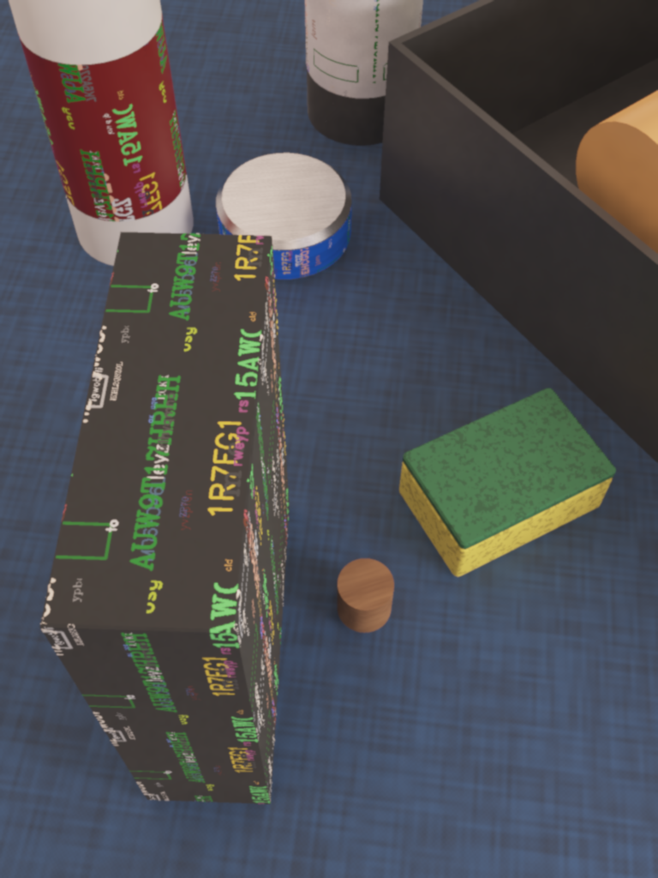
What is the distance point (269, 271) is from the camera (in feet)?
1.183

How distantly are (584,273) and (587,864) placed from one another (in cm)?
28.8

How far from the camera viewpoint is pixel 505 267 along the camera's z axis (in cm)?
58.4

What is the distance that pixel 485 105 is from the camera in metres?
0.657

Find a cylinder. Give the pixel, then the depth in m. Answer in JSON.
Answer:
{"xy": [365, 595], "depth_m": 0.481}

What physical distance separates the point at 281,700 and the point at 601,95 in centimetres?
49.8

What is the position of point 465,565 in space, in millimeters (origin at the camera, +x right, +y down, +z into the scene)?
(70, 64, 506)

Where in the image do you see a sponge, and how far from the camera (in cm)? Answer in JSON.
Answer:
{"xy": [504, 480], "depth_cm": 50.4}

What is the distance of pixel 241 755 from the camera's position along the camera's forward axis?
0.388 m

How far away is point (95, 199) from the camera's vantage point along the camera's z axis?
0.587 meters

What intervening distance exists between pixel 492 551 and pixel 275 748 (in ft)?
0.479

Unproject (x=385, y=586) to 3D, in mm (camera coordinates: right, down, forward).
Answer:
(28, 72, 483)

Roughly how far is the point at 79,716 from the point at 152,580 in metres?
0.218

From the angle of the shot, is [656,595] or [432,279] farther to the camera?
[432,279]

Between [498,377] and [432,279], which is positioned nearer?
[498,377]

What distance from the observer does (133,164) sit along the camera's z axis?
56.7 centimetres

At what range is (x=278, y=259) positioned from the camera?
1.992 feet

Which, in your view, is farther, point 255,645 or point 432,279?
point 432,279

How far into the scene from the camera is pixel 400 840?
44.6cm
